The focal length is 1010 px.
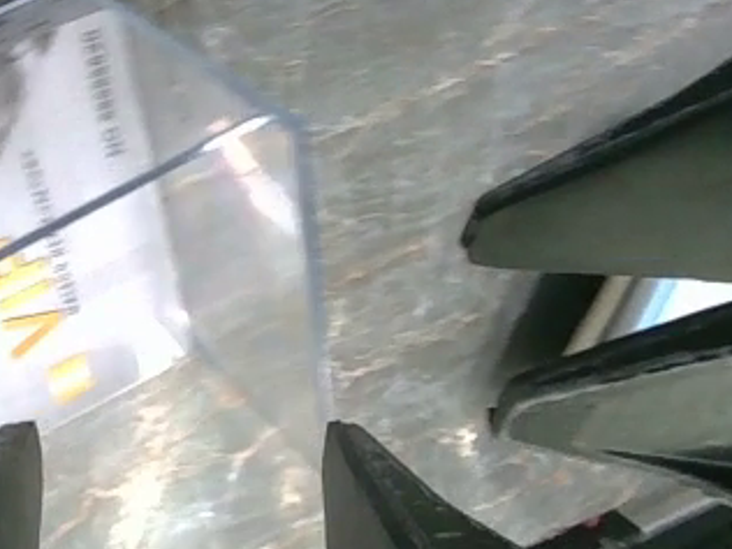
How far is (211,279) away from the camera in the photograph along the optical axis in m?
0.23

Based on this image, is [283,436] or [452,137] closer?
[452,137]

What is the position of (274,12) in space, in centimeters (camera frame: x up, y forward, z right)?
(5.4, 20.8, -2.0)

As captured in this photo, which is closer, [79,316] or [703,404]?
[703,404]

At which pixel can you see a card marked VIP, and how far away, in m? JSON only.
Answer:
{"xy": [8, 260], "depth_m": 0.190}

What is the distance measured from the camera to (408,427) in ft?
1.09

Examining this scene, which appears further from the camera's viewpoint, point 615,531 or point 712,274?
point 615,531

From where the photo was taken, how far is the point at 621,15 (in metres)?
0.29

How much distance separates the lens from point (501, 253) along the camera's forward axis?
0.19m

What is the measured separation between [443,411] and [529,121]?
0.10m

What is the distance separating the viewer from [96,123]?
186 millimetres

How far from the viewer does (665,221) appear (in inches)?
7.33

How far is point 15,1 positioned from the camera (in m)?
0.17

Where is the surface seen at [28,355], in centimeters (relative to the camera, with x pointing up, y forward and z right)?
(-1.7, 20.8, -7.3)

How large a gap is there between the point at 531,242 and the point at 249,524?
0.16 metres

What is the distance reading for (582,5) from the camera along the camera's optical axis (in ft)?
0.89

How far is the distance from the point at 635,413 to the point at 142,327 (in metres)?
0.12

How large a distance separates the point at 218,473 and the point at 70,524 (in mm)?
46

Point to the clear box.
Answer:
(216,202)
